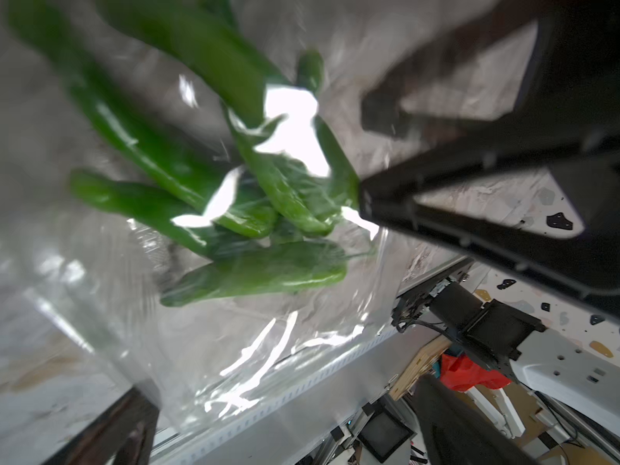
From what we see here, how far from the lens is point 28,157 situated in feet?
0.267

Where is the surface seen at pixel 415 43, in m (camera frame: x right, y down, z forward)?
(0.060, -0.102, 0.159)

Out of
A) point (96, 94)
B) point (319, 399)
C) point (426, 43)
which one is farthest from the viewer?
point (319, 399)

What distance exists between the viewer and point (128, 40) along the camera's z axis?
8.3 centimetres

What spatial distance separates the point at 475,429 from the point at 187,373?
7.69 inches

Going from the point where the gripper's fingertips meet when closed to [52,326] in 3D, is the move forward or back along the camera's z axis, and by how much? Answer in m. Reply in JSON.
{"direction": "forward", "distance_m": 0.022}

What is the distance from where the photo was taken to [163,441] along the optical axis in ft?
0.742

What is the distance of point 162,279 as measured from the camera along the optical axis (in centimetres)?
13.6

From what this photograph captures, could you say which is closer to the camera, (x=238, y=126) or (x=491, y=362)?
(x=238, y=126)

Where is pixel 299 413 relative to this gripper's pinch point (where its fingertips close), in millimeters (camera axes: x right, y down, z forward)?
(-11, 230, 334)

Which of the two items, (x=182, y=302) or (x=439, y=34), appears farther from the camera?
(x=439, y=34)

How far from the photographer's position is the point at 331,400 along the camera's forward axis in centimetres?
50.0

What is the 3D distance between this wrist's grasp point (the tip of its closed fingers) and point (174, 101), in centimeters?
11.2

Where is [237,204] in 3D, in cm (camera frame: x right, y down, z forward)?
(-2.9, -1.0, 10.1)

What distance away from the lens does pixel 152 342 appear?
6.17 inches

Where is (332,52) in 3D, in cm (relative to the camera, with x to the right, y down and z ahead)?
(1.0, -8.2, 13.1)

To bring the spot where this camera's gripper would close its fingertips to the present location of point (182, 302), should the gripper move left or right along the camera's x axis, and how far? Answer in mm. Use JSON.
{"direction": "left", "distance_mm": 61}

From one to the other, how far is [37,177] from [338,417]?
2.369ft

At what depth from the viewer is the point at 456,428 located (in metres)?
0.075

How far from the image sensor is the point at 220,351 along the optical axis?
20.5cm

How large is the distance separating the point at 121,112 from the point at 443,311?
47.5cm

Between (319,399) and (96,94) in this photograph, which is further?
(319,399)

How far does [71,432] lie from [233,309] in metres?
0.126

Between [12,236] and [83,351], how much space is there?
0.244 ft

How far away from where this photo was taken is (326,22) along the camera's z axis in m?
0.121

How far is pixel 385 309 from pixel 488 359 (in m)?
0.146

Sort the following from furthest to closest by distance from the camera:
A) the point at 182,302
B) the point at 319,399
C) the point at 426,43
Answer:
1. the point at 319,399
2. the point at 426,43
3. the point at 182,302
